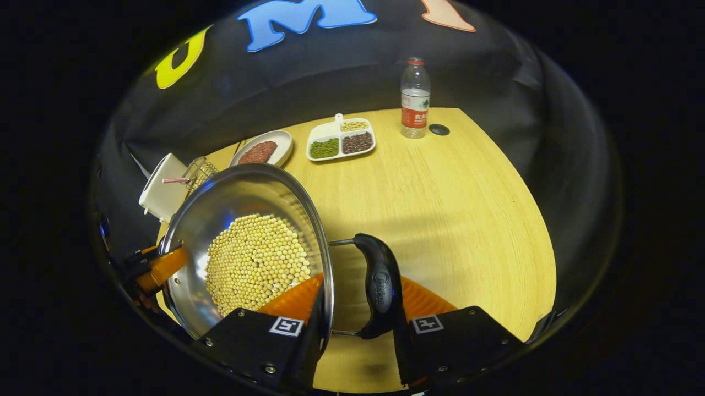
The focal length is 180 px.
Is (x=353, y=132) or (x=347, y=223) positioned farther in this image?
(x=353, y=132)

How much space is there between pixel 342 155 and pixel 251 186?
0.684 feet

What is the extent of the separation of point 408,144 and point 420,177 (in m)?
0.110

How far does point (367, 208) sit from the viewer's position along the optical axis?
287mm

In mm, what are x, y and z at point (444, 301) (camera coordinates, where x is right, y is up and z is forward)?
(54, -67, 79)

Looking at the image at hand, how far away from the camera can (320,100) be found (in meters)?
0.425

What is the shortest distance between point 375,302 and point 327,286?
32mm

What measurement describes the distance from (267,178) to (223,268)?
0.154m

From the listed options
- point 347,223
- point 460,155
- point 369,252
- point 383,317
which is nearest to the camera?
point 383,317

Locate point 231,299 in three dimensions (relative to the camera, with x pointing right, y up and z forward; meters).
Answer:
(-0.150, -0.135, 0.145)

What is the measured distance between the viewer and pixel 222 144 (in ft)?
1.669

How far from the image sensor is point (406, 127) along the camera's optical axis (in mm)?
353

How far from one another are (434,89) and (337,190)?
0.447 metres

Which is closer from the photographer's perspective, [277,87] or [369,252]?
[369,252]

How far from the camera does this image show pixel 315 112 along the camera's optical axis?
1.525 feet

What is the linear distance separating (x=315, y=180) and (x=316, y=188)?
23 mm

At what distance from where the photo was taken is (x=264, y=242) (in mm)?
187

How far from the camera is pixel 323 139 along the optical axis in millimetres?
402

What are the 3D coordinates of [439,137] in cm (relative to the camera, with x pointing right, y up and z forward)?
(20.4, 17.3, 35.7)

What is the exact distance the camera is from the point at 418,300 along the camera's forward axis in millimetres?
86

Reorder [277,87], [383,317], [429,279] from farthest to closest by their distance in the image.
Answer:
[277,87] → [429,279] → [383,317]

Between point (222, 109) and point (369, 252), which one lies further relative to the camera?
point (222, 109)

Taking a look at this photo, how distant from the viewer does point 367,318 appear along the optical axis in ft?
0.608
